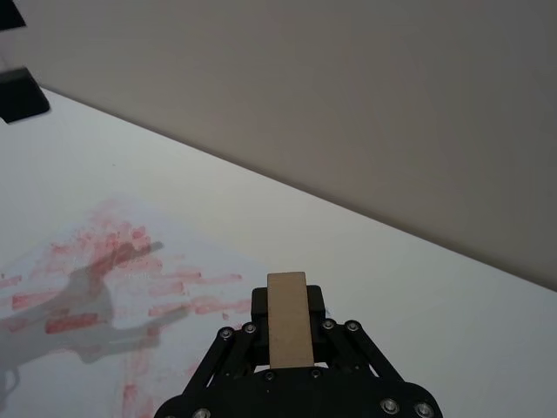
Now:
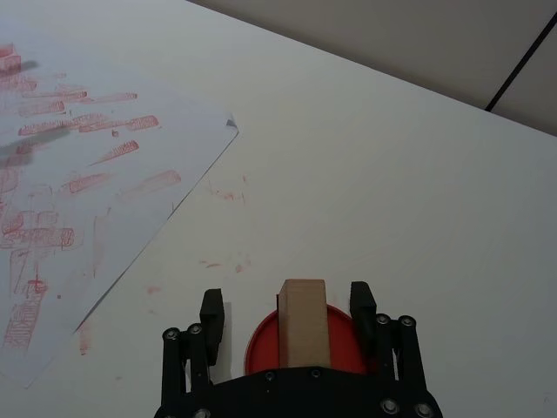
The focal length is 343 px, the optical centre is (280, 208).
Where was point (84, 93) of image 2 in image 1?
[199, 274]
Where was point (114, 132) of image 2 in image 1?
[224, 315]
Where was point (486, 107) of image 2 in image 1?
out of view
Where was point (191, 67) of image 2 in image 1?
[285, 247]
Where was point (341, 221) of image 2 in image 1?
out of view
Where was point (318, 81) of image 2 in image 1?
[397, 259]
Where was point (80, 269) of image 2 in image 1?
out of view
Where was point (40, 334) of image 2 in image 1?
out of view
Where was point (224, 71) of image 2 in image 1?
[314, 251]
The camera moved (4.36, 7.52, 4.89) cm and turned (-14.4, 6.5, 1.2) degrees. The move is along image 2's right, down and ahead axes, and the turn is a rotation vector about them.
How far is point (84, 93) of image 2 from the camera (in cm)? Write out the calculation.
Match in image 1: (199, 274)
Lens distortion: small
Without the rotation = (199, 274) rotated by (14.4, -6.5, -1.2) degrees = (159, 190)
Parallax in y = 190 - 93 = 97 px
Pixels from centre = 190 - 208 = -18 px
Depth = (focal length × move down - pixels from centre × move ahead) / parallax = (343 × 7.52 - (-18) × 4.89) / 97 = (2579.36 - (-88.02)) / 97 = 2667.38 / 97 = 27.5 cm
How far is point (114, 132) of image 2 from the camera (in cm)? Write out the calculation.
Match in image 1: (224, 315)
Lens distortion: small
Without the rotation = (224, 315) rotated by (14.4, -6.5, -1.2) degrees = (188, 228)
Parallax in y = 228 - 132 = 96 px
Pixels from centre = 228 - 208 = 20 px
Depth = (focal length × move down - pixels from centre × move ahead) / parallax = (343 × 7.52 - 20 × 4.89) / 96 = (2579.36 - 97.8) / 96 = 2481.56 / 96 = 25.8 cm
